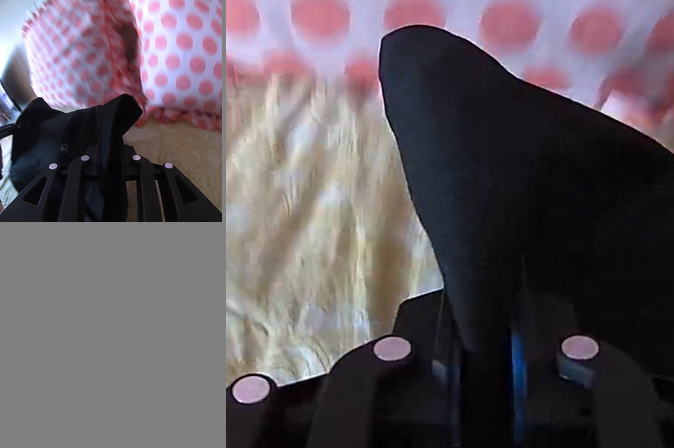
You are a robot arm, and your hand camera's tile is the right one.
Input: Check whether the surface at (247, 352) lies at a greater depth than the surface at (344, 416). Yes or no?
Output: Yes
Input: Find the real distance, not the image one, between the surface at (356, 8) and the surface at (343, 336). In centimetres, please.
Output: About 14.4 cm
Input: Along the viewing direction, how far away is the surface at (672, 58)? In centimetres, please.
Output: About 22.4 cm
